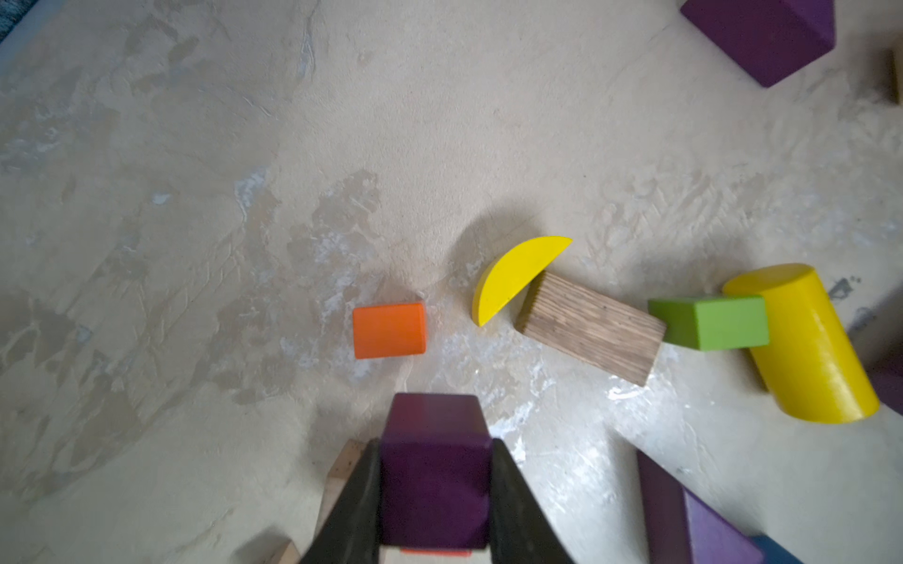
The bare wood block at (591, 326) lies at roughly 14 cm from the camera.
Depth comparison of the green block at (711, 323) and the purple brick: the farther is the green block.
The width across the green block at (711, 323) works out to 2 cm.
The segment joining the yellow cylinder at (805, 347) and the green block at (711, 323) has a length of 4 cm.
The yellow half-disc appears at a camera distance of 13 cm.
